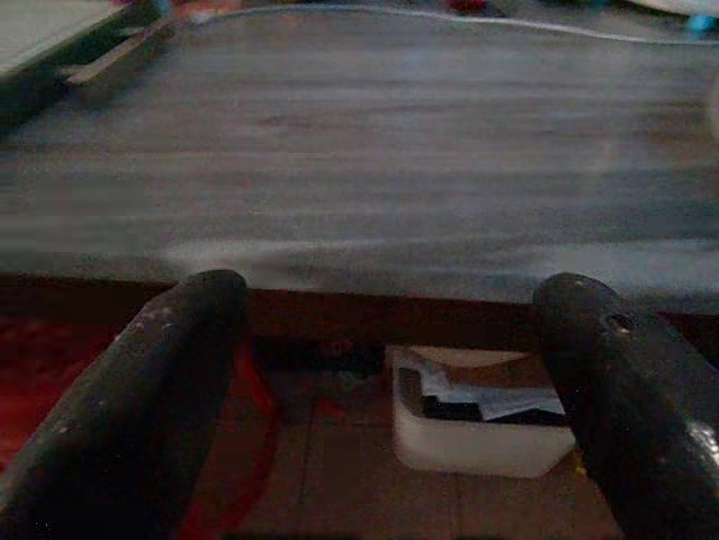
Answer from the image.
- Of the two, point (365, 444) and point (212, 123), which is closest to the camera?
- point (212, 123)
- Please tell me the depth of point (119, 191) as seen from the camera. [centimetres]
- approximately 18 cm
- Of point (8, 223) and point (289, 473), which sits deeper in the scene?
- point (289, 473)
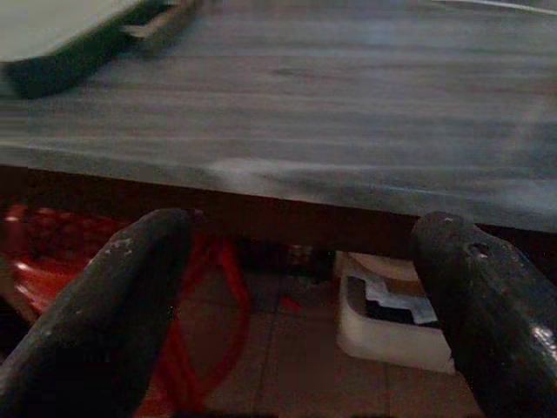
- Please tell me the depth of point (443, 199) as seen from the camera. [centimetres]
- approximately 15 cm
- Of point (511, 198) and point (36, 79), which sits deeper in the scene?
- point (36, 79)
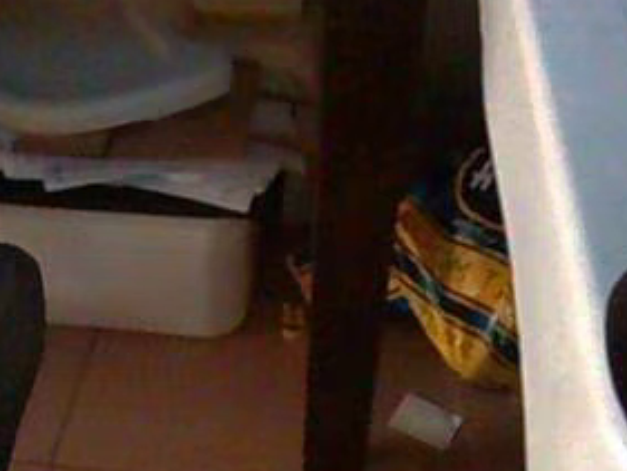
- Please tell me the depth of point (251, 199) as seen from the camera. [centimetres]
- approximately 90 cm
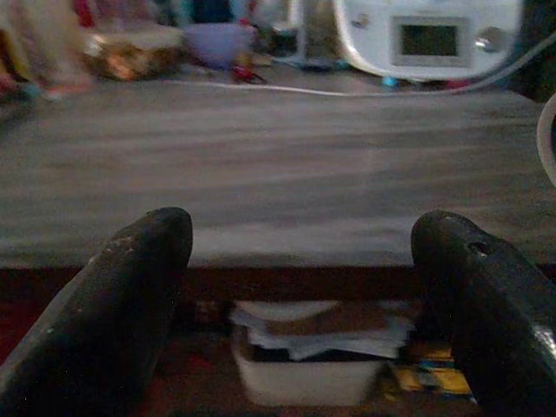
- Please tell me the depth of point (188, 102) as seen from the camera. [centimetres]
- approximately 47 cm
